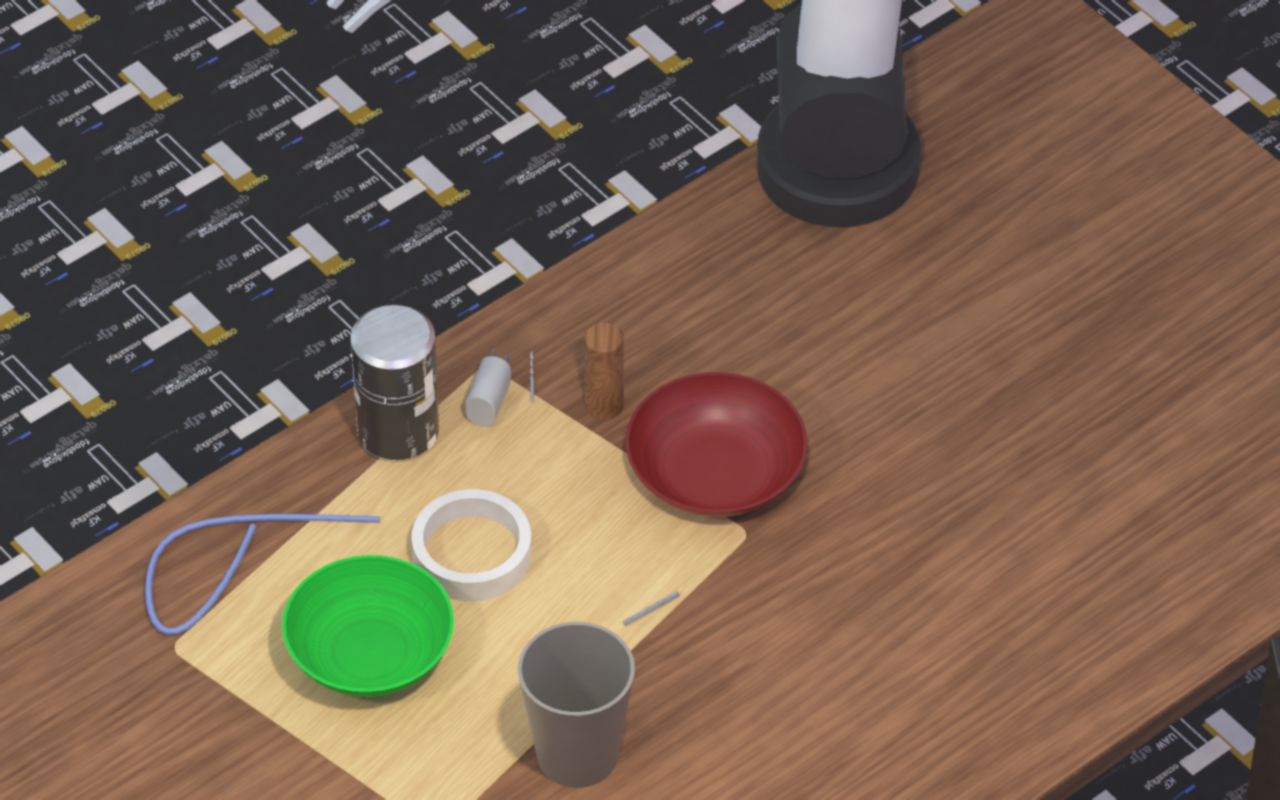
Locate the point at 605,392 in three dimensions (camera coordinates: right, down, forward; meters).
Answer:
(-0.028, -0.006, 4.022)

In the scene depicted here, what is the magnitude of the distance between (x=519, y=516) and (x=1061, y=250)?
21.21 inches

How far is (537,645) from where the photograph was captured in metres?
3.773

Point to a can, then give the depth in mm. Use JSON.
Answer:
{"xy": [395, 382], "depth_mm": 3940}

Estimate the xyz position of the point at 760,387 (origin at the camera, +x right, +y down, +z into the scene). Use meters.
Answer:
(0.097, -0.010, 4.024)

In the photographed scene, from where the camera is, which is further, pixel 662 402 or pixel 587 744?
pixel 662 402

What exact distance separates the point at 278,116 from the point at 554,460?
4.612ft

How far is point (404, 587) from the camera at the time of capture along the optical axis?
3.911 metres

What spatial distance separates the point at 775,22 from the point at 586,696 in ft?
5.694

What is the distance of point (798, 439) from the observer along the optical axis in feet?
13.112

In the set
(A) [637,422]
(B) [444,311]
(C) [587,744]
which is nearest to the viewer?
(C) [587,744]

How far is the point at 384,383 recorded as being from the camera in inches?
155.17

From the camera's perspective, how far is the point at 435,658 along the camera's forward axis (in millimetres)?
3844

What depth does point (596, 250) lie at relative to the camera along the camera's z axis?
416.7 centimetres

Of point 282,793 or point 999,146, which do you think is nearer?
point 282,793

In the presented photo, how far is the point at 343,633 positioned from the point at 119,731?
0.191 meters

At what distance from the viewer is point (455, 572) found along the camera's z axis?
154.17 inches

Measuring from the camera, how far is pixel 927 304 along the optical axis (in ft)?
13.545
